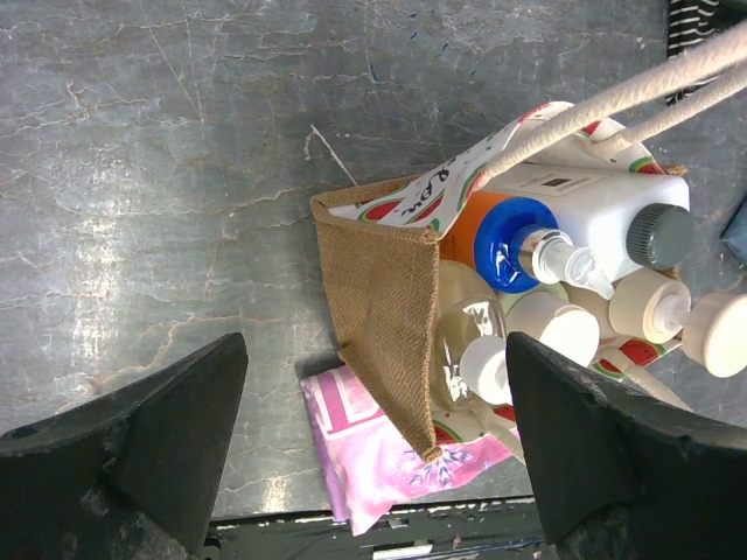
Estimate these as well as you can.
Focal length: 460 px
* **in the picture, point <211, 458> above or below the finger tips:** Below.
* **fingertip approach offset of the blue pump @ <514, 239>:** 9.2 cm.
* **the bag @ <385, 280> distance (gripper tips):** 12.2 cm.
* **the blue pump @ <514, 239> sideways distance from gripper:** 7.5 cm to the right.
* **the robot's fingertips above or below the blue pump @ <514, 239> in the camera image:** Below.
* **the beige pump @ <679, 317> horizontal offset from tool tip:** 18.4 cm to the right.
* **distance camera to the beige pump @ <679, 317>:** 27.3 cm.
